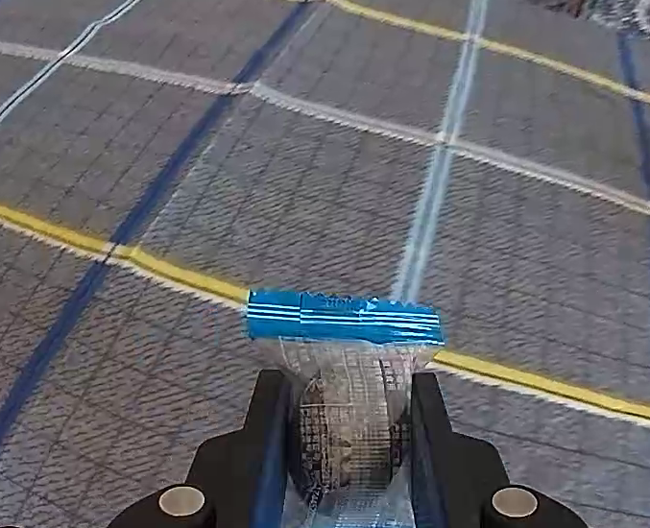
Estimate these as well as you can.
point column 429, row 405 depth: 4.0 in
point column 163, row 287 z-depth: 7.8 in
distance from camera to point column 622, row 466: 6.6 in
dist point column 481, row 43 to point column 95, row 60: 8.7 in
measured depth of point column 481, row 43: 12.7 in
point column 258, row 228 camera depth: 8.7 in
point column 95, row 60 depth: 11.3 in
